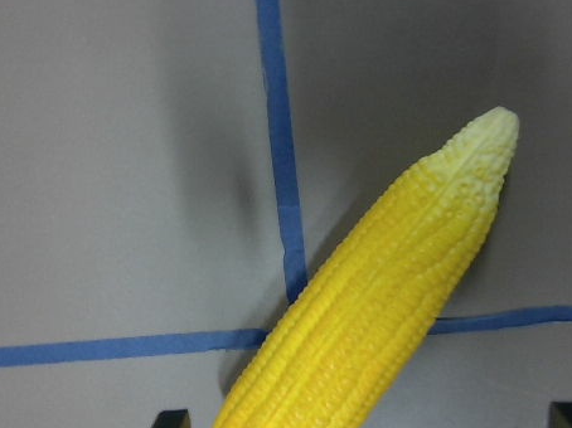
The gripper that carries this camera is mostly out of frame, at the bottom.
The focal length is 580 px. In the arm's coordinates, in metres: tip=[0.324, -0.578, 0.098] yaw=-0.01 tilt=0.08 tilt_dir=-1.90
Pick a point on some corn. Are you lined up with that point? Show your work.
Corn: at (334, 353)
Going straight down, the gripper lands at: (356, 331)
Offset right in the image: about -0.009 m
Offset up in the image: about -0.008 m
Image right, in the arm's axes = (cos(yaw), sin(yaw)) = (cos(-0.01), sin(-0.01)) = (1.000, -0.010)
Image up, in the arm's axes = (-sin(yaw), cos(yaw)) = (0.010, 1.000)
Move = offset right * image right + offset up * image up = -0.009 * (1.000, -0.010) + (-0.008) * (0.010, 1.000) = (-0.009, -0.008) m
New position = tip + move = (0.324, -0.578) + (-0.009, -0.008) = (0.315, -0.586) m
Distance to move = sqrt((-0.009)^2 + (-0.008)^2) = 0.012 m
Lined up (within 0.02 m)? 0.012 < 0.02, so yes
